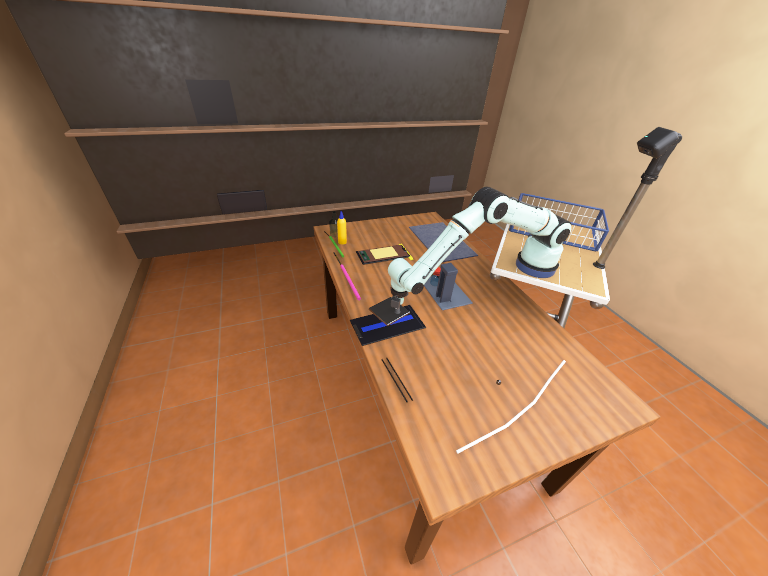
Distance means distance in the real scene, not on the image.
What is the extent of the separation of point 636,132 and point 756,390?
6.139 ft

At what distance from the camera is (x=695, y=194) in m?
2.070

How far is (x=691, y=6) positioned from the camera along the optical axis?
1.927 m

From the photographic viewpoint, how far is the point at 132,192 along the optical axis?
70.94 inches

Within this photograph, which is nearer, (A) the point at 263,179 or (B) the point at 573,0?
(A) the point at 263,179

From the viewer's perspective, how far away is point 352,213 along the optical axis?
2.364 m

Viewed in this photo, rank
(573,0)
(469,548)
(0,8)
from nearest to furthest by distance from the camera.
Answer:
1. (469,548)
2. (0,8)
3. (573,0)

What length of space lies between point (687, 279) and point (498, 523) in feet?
6.819

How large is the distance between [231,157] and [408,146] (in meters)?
1.143

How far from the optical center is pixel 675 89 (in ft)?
6.791

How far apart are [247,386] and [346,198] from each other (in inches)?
55.87

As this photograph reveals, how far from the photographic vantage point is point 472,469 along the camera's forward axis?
93.8 cm

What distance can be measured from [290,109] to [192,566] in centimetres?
225.6

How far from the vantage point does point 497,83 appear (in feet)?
10.875

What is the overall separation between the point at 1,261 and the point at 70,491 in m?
1.090

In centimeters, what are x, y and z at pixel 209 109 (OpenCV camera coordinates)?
(-93.6, -95.8, 169.8)

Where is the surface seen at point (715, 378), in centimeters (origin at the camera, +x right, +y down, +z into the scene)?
(224.8, 61.4, 214.6)

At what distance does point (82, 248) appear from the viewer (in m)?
1.947

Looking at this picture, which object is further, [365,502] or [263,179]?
[263,179]

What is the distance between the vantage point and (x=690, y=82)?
1.994 metres

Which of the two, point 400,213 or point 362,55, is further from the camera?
point 400,213

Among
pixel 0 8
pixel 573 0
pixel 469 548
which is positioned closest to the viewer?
pixel 469 548

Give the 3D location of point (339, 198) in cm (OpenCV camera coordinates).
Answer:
(-31.7, -63.9, 225.8)
